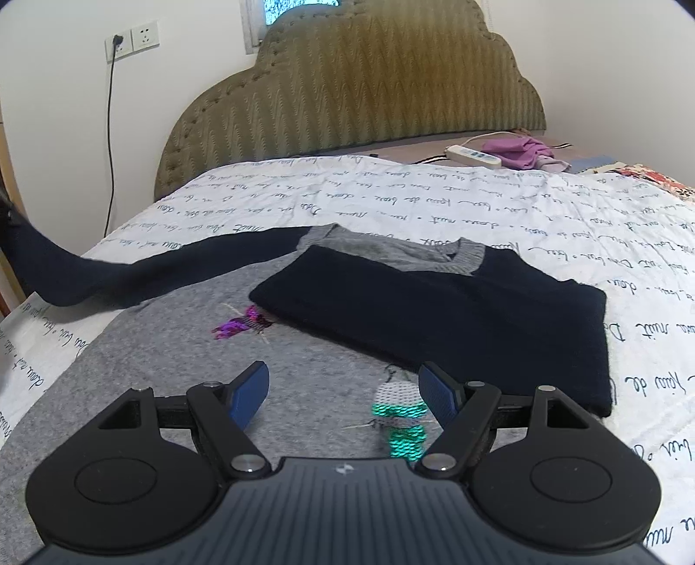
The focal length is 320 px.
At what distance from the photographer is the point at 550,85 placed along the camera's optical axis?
56.74 inches

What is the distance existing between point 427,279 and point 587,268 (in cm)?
20.3

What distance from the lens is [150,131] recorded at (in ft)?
2.468

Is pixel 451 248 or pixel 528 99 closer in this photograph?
pixel 451 248

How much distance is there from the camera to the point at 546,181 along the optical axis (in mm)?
517

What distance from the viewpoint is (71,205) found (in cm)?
68.7

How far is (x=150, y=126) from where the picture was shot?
745 millimetres

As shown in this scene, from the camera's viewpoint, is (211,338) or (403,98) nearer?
(211,338)

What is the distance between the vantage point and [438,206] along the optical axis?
45.1cm

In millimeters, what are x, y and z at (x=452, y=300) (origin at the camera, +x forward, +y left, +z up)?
(249, -85, -8)

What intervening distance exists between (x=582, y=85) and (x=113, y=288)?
89.18 inches

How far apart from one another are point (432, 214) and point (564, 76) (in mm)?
1932

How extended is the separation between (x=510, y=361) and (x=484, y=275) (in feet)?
0.376

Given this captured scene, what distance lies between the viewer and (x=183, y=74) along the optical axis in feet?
2.386

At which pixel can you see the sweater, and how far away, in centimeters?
[182,348], 24.1 centimeters

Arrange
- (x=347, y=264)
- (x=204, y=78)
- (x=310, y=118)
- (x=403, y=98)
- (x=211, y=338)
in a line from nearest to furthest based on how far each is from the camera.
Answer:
1. (x=211, y=338)
2. (x=347, y=264)
3. (x=204, y=78)
4. (x=310, y=118)
5. (x=403, y=98)

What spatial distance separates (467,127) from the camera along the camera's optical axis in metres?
1.296

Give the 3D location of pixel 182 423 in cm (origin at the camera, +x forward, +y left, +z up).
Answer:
(8.1, 4.7, -3.8)
